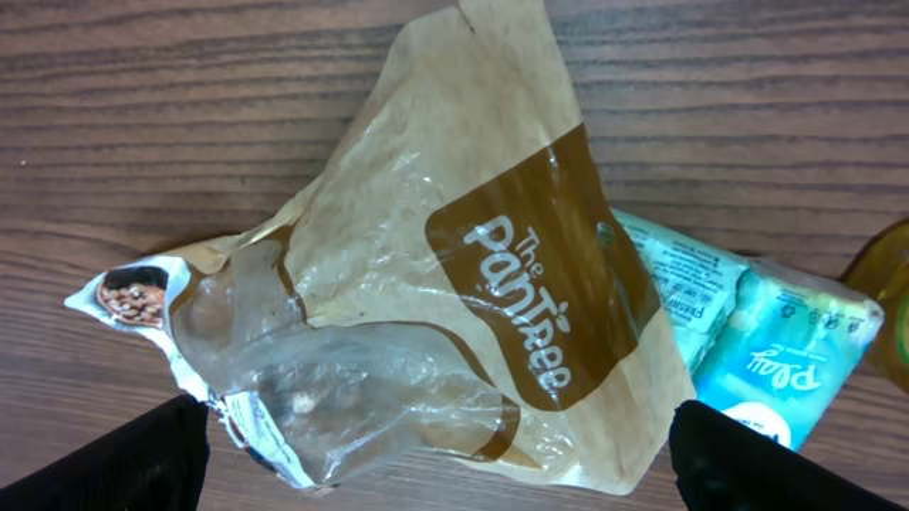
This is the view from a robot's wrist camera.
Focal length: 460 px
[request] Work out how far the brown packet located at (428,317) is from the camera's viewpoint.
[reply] 136 millimetres
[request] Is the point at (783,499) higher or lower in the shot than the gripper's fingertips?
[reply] lower
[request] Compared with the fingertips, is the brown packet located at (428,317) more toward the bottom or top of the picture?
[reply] top
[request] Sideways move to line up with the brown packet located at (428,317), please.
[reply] left 7 millimetres
